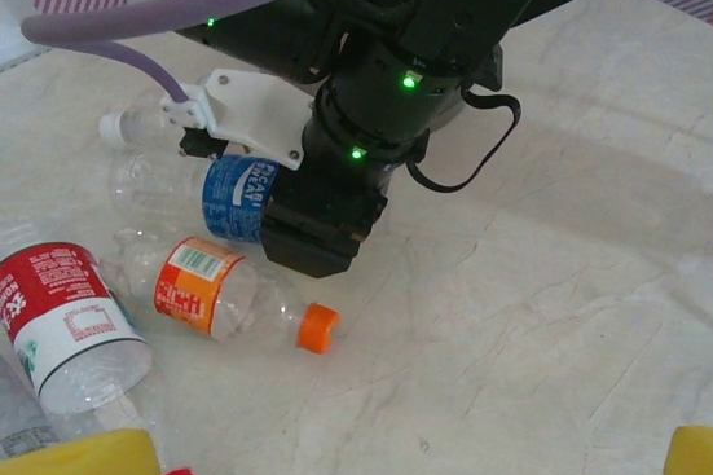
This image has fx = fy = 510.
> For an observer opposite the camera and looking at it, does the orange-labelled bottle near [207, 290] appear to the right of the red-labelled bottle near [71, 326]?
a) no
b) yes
a
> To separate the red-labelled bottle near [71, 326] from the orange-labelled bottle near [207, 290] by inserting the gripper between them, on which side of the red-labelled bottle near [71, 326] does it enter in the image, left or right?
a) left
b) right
b
